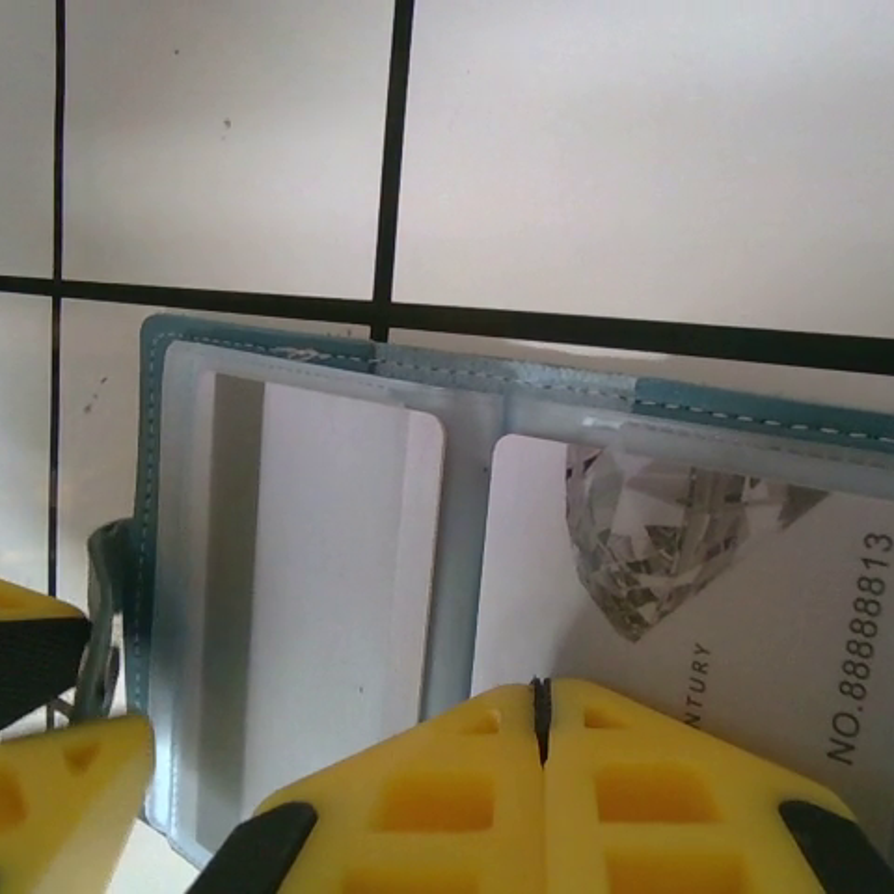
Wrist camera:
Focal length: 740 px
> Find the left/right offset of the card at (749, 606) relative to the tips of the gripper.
Right 2.3 centimeters
